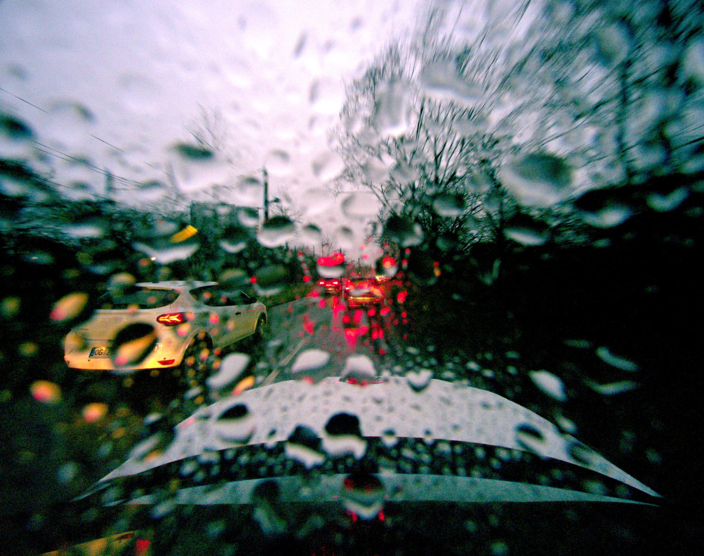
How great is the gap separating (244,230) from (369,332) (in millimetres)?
26527

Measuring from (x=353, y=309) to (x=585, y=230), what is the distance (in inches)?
364

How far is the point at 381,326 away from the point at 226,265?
54089 millimetres

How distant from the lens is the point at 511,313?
253 inches

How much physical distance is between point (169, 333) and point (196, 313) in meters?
0.67

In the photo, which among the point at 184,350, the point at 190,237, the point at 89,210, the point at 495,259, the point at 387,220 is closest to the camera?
the point at 184,350

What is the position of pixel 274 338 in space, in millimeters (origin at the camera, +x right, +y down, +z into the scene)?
(-2083, 1562, 6684)

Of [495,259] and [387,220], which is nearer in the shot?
[495,259]

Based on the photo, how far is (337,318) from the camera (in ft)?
36.6

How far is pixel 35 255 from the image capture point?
26423 millimetres

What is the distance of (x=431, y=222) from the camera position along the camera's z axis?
15.1 metres

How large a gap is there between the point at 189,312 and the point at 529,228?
1716 centimetres

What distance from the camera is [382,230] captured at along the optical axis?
2861 centimetres

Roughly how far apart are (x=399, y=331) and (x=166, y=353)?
8693 millimetres

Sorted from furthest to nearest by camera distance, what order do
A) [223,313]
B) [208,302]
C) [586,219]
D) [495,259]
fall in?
[495,259] → [586,219] → [223,313] → [208,302]

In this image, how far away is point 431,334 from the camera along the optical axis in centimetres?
696

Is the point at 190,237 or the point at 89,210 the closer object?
the point at 89,210

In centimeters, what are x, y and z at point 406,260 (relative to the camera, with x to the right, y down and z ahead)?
(503, -162, 2683)

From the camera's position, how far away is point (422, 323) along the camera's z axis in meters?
7.95

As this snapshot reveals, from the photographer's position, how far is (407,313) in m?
10.5

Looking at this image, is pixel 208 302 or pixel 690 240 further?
pixel 690 240

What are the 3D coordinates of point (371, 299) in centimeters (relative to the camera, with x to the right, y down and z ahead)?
(61, 98, 1128)

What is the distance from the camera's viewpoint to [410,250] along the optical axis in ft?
88.4
